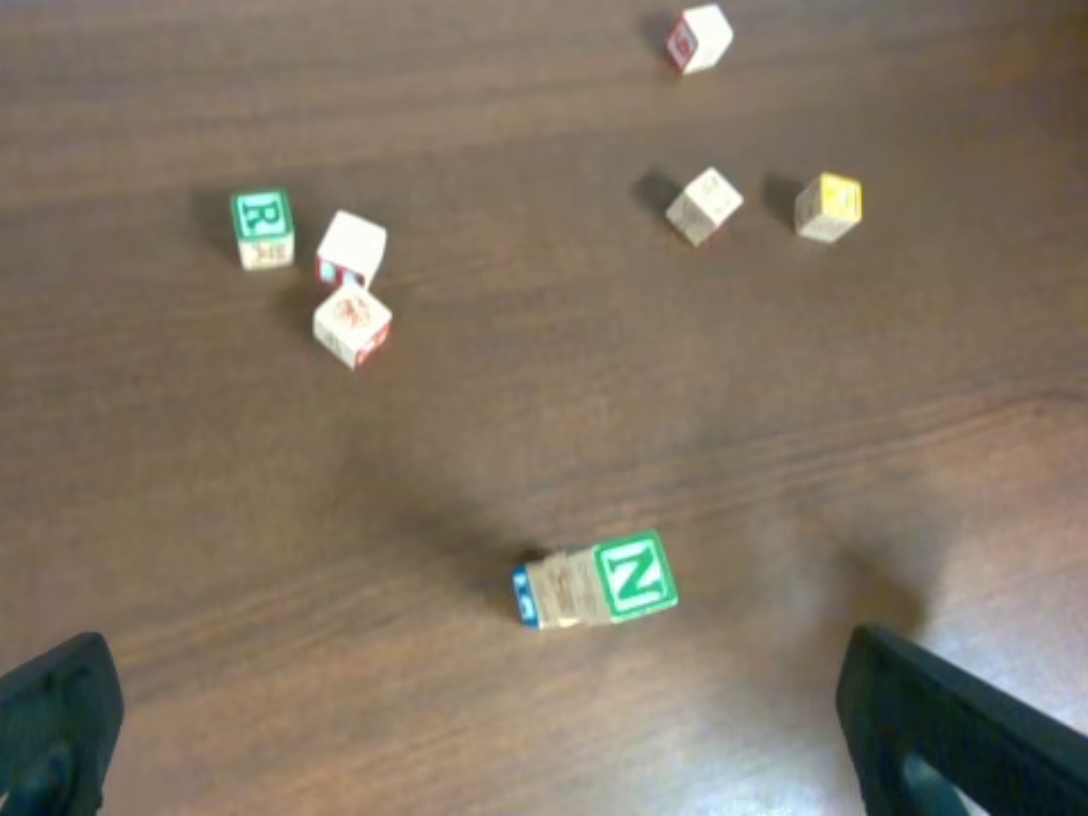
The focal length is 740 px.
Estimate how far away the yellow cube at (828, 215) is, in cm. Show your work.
Physical size ≈ 4.6 cm
Edge pixels: (828, 173), (828, 241)
Size in the image = 241 - 173 = 68 px
Distance from the camera = focal length * physical size / size in the image = 740 * 4.6 / 68 = 50.1 cm
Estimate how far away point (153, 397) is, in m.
0.388
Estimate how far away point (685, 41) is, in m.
0.530
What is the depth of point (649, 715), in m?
0.392
